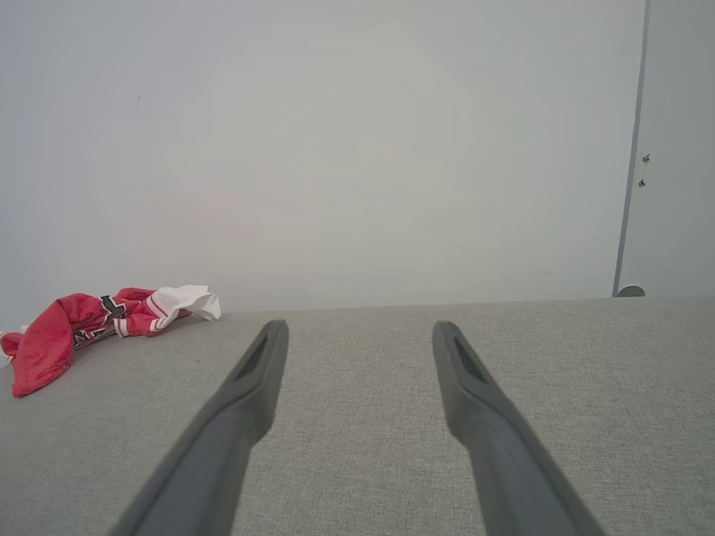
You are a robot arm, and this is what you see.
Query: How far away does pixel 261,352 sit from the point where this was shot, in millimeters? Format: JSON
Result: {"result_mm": 95}
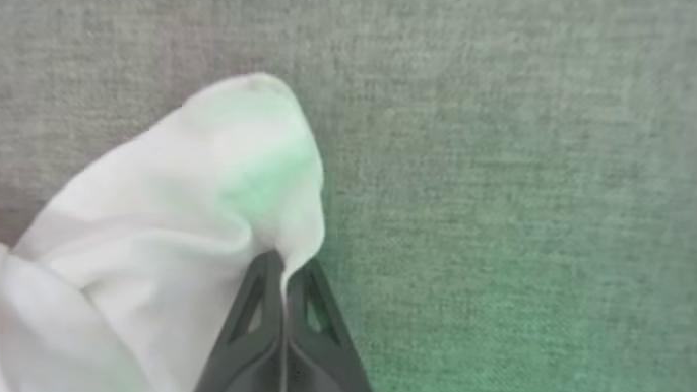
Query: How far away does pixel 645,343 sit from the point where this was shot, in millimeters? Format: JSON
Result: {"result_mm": 100}
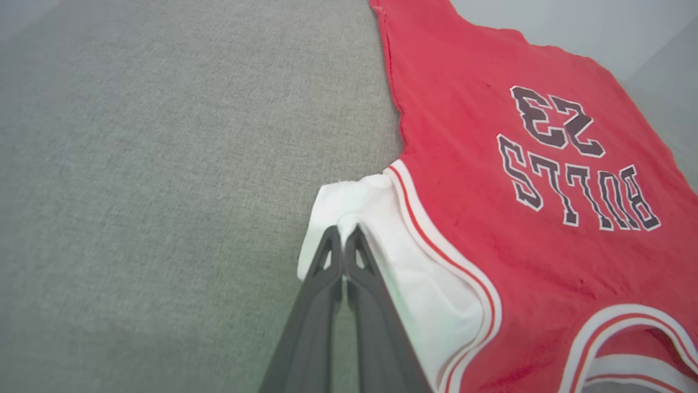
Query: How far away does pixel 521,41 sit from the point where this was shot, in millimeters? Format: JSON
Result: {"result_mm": 325}
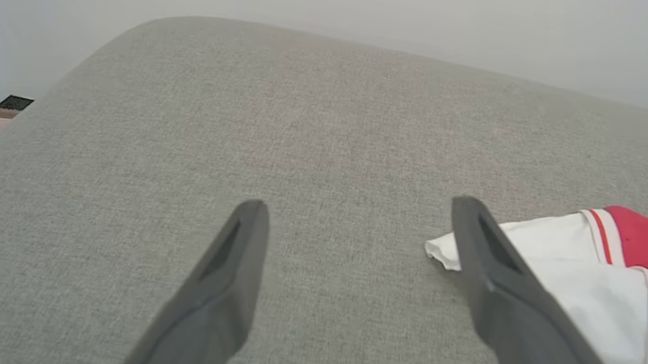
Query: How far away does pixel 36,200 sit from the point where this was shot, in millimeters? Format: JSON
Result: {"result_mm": 291}
